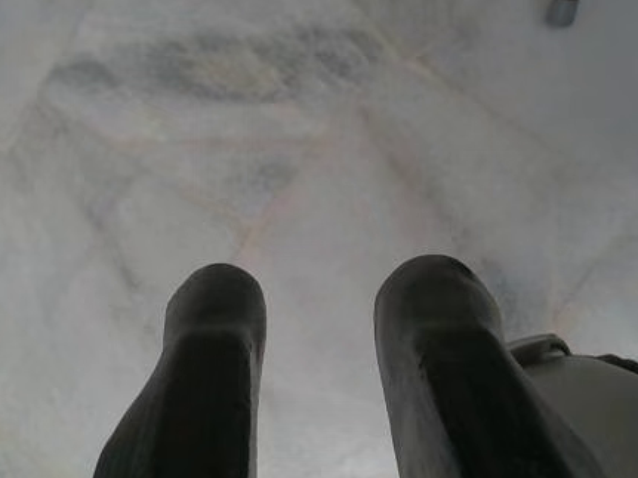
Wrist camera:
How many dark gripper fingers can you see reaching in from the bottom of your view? There are two dark gripper fingers.
I'd like the distance from the camera to the spot located at (21, 136). ~686 mm
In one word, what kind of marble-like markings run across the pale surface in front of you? Veins
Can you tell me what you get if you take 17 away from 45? Taking 17 away from 45 leaves 28.
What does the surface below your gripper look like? It is a smooth, pale grey surface with darker patches and faint pinkish-brown lines.
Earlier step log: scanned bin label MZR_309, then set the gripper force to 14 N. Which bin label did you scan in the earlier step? Bin label MZR_309
